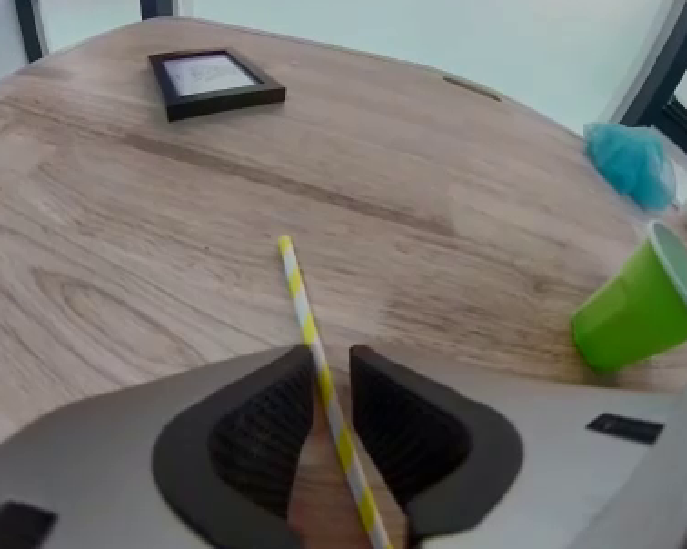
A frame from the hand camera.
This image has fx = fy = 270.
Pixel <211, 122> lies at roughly 0.183 m from the camera.
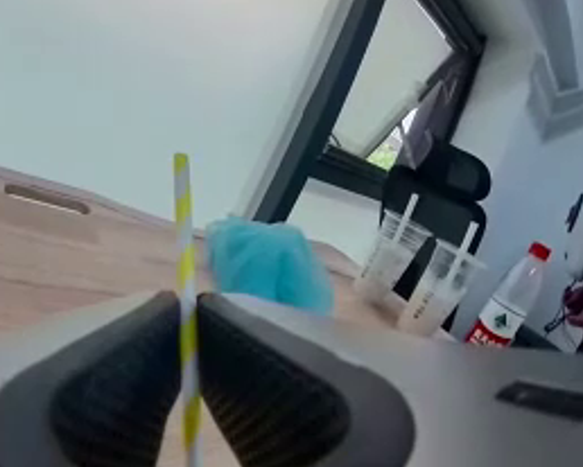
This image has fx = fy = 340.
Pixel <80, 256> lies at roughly 0.319 m from the camera.
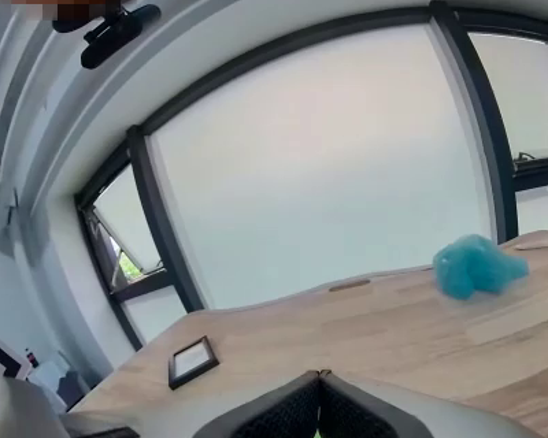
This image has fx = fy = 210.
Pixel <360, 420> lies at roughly 0.051 m from the camera.
